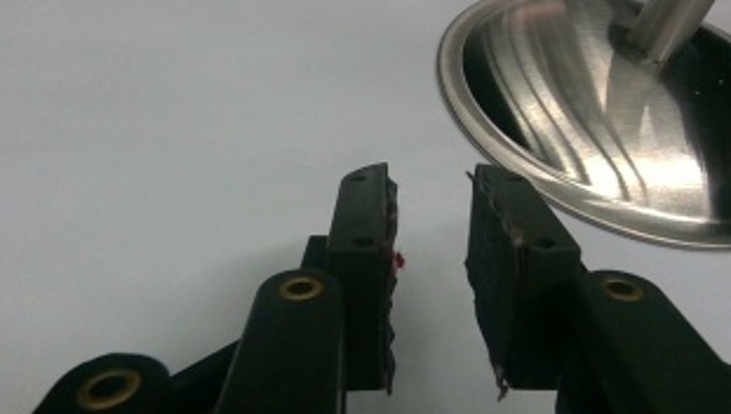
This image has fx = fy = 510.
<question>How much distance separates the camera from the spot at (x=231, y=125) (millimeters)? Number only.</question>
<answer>165</answer>
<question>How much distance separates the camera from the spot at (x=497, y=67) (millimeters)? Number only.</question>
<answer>186</answer>
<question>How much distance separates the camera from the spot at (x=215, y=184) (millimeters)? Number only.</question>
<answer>149</answer>
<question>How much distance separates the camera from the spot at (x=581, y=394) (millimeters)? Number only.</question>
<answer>67</answer>
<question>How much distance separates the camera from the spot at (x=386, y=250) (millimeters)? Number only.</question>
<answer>77</answer>
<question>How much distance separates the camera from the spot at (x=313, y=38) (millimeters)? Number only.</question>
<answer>198</answer>
